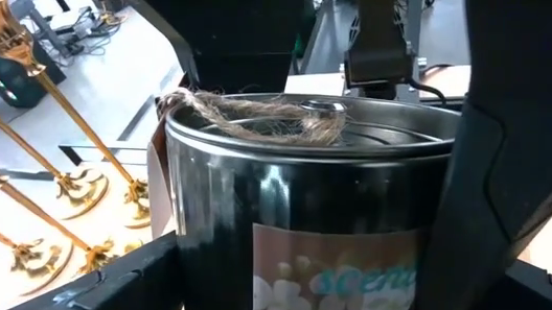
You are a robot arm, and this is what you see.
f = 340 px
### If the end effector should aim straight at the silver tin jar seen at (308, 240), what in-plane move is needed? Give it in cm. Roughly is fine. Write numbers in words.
One centimetre to the left / three centimetres up.

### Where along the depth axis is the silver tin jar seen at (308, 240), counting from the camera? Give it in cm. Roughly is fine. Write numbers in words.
Six centimetres.

